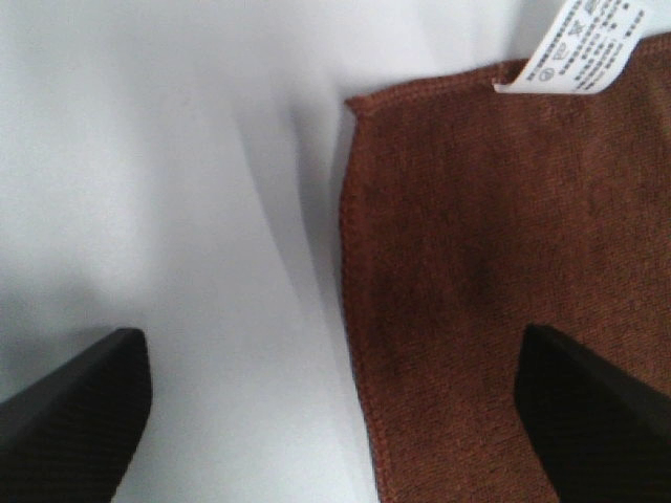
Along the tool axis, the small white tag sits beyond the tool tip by 3 centimeters.
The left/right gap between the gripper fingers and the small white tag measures 6 centimeters right.
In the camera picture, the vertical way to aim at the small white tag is up.
